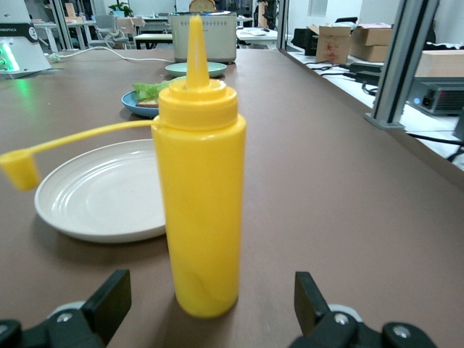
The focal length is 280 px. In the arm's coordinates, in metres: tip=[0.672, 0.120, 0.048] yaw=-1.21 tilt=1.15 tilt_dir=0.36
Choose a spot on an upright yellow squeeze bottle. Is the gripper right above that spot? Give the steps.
Upright yellow squeeze bottle: pixel (201, 210)
Going straight down, the gripper lands at: (215, 277)
Offset right in the picture ~ -0.005 m
Offset up in the picture ~ 0.004 m
Picture right, in the arm's axes = (cos(yaw), sin(yaw)) = (cos(-1.21), sin(-1.21)) = (0.353, -0.936)
Picture up, in the arm's axes = (-sin(yaw), cos(yaw)) = (0.936, 0.353)
Move = offset right * picture right + offset up * picture up = -0.005 * (0.353, -0.936) + 0.004 * (0.936, 0.353) = (0.002, 0.006) m
Target = tip + move = (0.672, 0.120) + (0.002, 0.006) = (0.674, 0.126) m
Length of the move = sqrt(0.002**2 + 0.006**2) = 0.006 m
Lined up (within 0.02 m)? 0.006 < 0.02, so yes
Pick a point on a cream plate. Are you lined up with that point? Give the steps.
Cream plate: pixel (101, 193)
Going straight down, the gripper lands at: (215, 277)
Offset right in the picture ~ -0.134 m
Offset up in the picture ~ 0.150 m
Picture right, in the arm's axes = (cos(yaw), sin(yaw)) = (cos(-1.21), sin(-1.21)) = (0.353, -0.936)
Picture up, in the arm's axes = (-sin(yaw), cos(yaw)) = (0.936, 0.353)
Move = offset right * picture right + offset up * picture up = -0.134 * (0.353, -0.936) + 0.150 * (0.936, 0.353) = (0.093, 0.178) m
Target = tip + move = (0.672, 0.120) + (0.093, 0.178) = (0.765, 0.298) m
Length of the move = sqrt(0.093**2 + 0.178**2) = 0.201 m
Lined up (within 0.02 m)? 0.201 >= 0.02, so no
